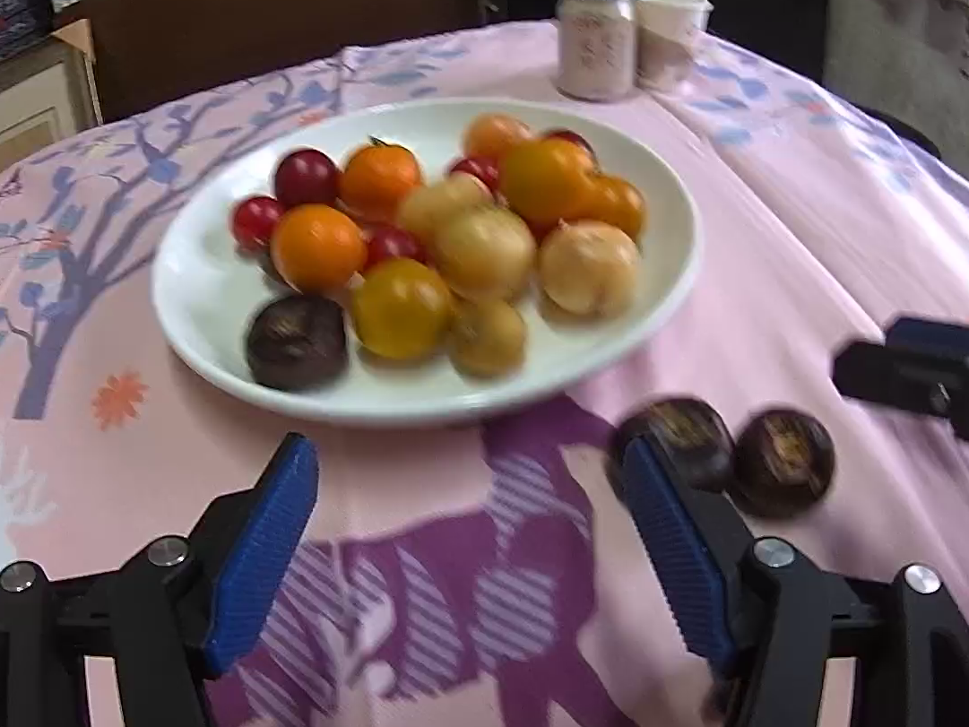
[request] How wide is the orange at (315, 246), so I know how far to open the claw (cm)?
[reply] 3.9 cm
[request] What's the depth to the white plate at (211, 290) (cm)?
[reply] 24.4 cm
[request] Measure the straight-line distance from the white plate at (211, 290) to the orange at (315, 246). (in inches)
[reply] 2.9 in
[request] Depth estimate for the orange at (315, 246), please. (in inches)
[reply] 8.2 in
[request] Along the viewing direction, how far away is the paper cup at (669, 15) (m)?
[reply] 0.383 m
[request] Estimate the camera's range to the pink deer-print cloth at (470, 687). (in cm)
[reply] 12.9 cm
